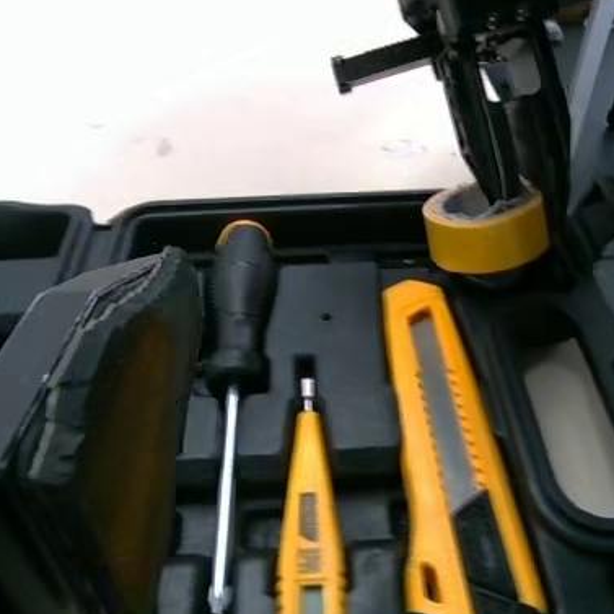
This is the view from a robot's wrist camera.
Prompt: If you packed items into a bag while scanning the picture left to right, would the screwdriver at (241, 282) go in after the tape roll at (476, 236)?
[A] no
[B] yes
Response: [A]

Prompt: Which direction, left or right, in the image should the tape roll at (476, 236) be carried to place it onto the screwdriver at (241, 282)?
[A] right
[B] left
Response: [B]

